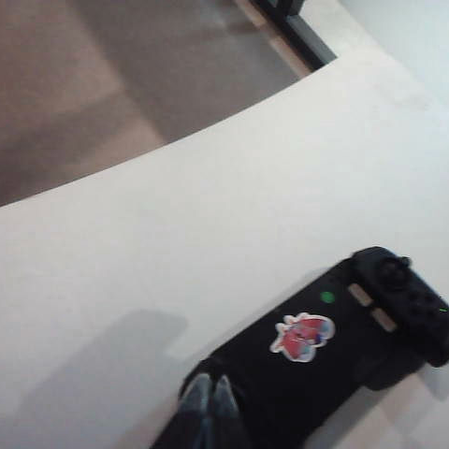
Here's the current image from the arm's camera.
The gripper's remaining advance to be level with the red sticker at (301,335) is 168 millimeters.
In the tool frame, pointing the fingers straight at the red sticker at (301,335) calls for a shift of 43 millimeters to the right and 141 millimeters down.
